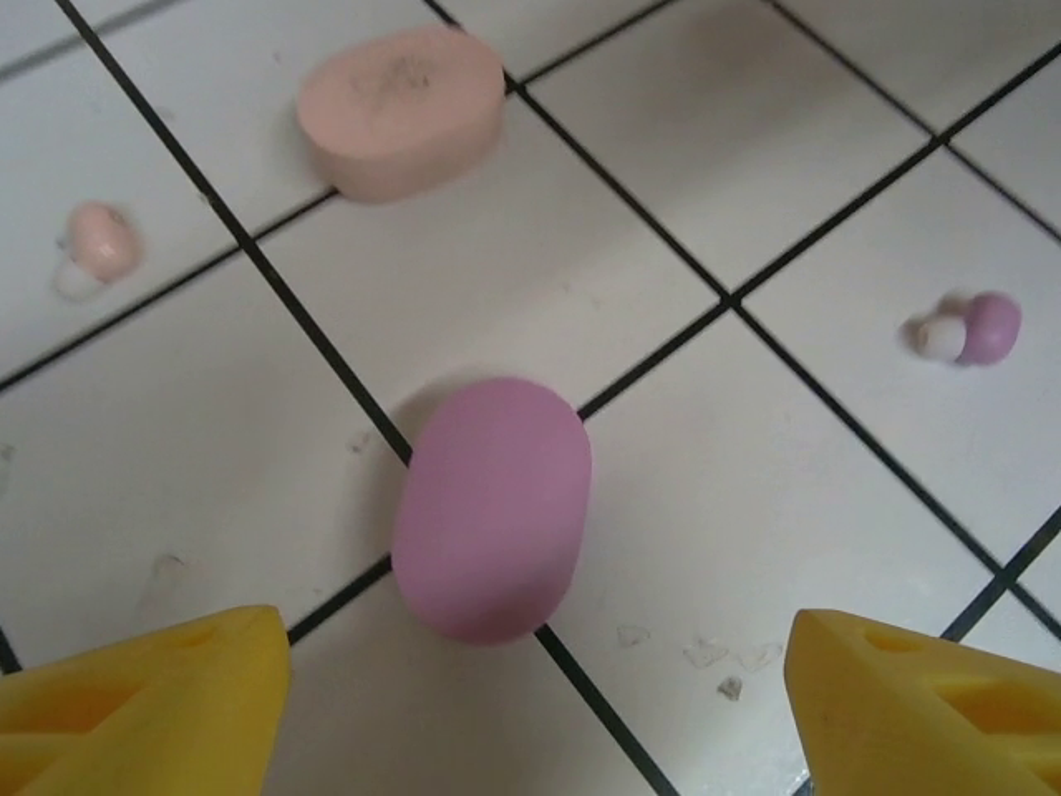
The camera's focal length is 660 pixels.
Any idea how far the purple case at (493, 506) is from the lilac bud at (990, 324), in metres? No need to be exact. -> approximately 0.14 metres
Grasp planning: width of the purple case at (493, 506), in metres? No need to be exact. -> approximately 0.04 metres
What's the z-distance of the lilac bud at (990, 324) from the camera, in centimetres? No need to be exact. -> approximately 17 centimetres
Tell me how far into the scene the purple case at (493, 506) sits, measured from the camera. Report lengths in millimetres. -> approximately 144 millimetres
